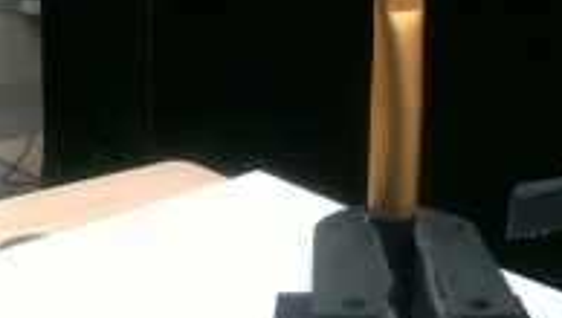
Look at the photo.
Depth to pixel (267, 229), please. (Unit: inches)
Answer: 20.6 in
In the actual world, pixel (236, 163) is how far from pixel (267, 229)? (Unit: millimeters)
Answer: 1067 mm
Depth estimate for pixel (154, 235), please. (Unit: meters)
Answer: 0.479 m
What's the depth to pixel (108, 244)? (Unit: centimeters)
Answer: 45.3 cm
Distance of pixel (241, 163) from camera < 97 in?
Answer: Yes
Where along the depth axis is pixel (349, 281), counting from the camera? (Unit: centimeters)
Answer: 8.3 cm
